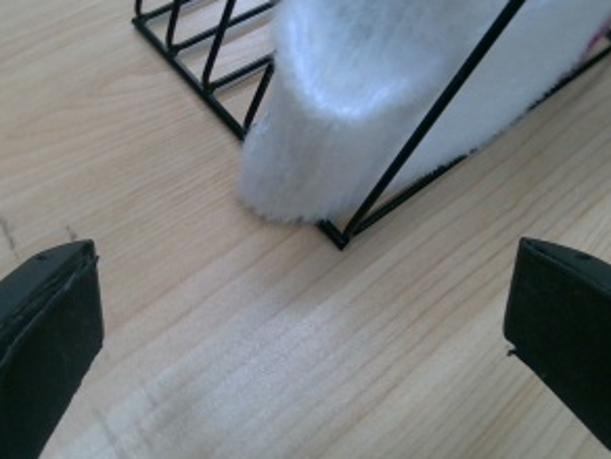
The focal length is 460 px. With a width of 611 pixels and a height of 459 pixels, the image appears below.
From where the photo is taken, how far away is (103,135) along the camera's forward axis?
0.624 feet

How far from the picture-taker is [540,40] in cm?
16.6

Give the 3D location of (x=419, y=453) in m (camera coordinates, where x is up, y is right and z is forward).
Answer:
(-0.070, 0.035, 0.146)

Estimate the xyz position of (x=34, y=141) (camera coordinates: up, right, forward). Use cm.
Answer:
(3.8, -11.8, 18.5)

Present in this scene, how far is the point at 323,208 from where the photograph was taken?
0.168 metres

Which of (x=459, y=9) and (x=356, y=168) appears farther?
(x=356, y=168)

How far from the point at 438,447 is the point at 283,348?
0.187 feet

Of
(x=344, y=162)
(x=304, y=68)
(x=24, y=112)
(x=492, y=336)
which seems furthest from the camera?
(x=24, y=112)

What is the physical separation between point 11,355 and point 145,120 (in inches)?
6.11

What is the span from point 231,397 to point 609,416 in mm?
104

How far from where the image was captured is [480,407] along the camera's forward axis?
15.4 centimetres

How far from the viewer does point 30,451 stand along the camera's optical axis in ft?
0.205

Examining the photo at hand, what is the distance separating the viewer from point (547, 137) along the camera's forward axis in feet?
0.697

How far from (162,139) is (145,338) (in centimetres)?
8.7

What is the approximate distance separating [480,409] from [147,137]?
0.164 metres

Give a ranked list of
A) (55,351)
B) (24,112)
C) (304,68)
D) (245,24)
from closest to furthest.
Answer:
1. (55,351)
2. (304,68)
3. (24,112)
4. (245,24)

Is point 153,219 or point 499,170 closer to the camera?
point 153,219

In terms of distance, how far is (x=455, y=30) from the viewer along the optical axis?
0.125 metres

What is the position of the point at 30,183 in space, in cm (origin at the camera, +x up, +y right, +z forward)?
(1.9, -11.3, 17.5)

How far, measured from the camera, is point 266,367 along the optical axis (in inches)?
6.01

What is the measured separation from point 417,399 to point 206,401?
69 millimetres

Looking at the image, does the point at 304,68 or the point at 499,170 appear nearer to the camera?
the point at 304,68

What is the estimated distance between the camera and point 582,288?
3.15 inches
